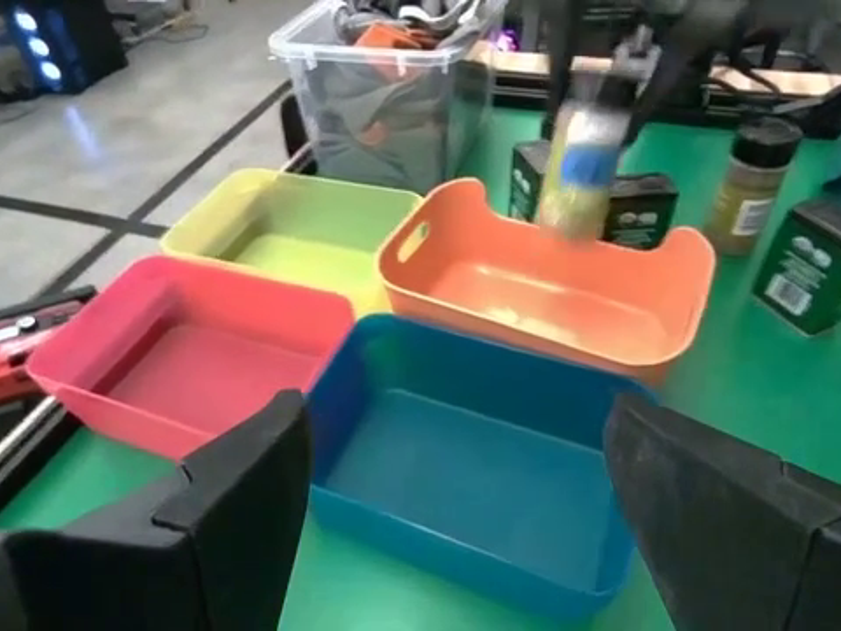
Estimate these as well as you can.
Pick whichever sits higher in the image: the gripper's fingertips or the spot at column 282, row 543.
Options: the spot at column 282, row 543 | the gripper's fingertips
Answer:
the gripper's fingertips
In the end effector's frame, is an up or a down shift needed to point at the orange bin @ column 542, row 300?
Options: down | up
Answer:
down
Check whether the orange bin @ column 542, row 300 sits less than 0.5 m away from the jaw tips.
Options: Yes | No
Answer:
Yes
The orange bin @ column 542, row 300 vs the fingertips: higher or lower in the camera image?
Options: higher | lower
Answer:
higher
